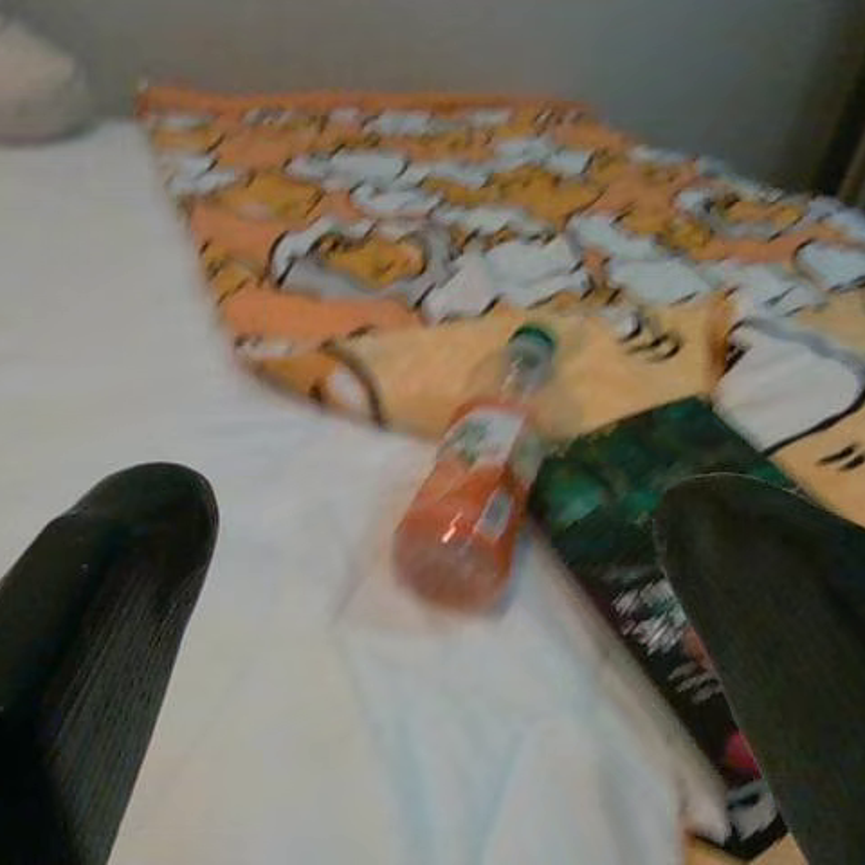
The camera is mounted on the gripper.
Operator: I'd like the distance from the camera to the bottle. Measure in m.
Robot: 0.314 meters
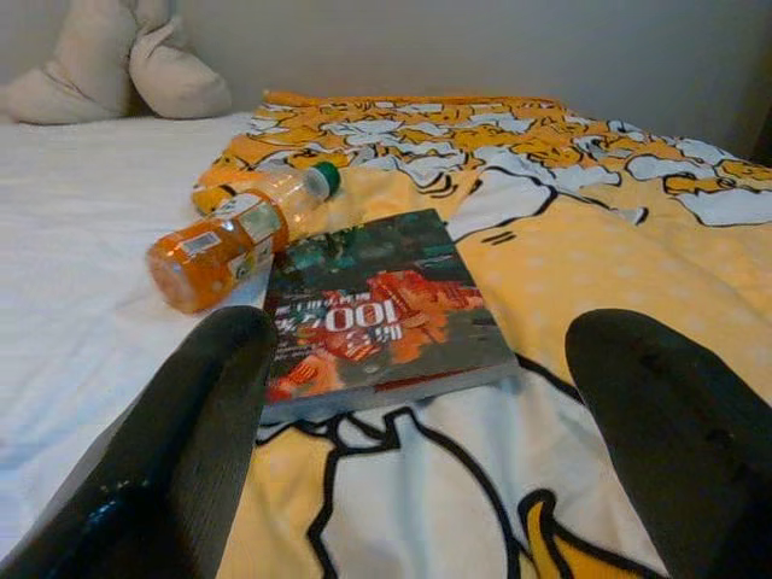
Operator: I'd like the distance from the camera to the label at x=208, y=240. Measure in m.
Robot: 0.326 meters
